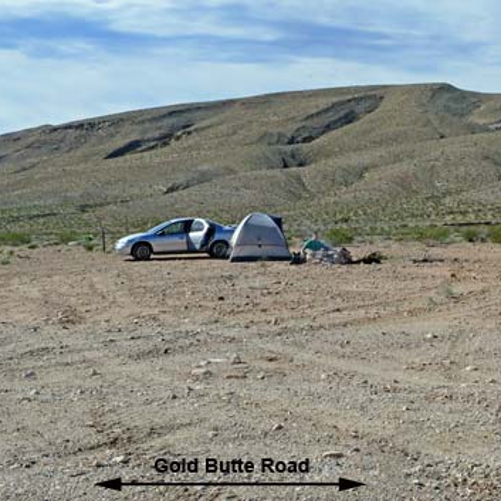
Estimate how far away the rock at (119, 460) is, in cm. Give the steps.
Opposite edges: (110, 460), (129, 459)
Real span ≈ 14.2 cm
Span in pixels = √((129 − 110)² + (460 − 459)²) = 19 px
Focal length ≈ 1020 px
Depth = focal length × real span ÷ span in pixels = 1020 × 14.2 ÷ 19 = 762.3 cm
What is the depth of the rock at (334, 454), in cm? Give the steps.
Opposite edges: (321, 455), (344, 455)
Real span ≈ 17.6 cm
Span in pixels = 344 − 321 = 23 px
Depth = focal length × real span ÷ span in pixels = 1020 × 17.6 ÷ 23 = 780.5 cm
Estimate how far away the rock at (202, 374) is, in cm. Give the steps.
Opposite edges: (190, 374), (213, 373)
Real span ≈ 24.1 cm
Span in pixels = √((213 − 190)² + (374 − 373)²) = 23 px
Depth = focal length × real span ÷ span in pixels = 1020 × 24.1 ÷ 23 = 1068.8 cm
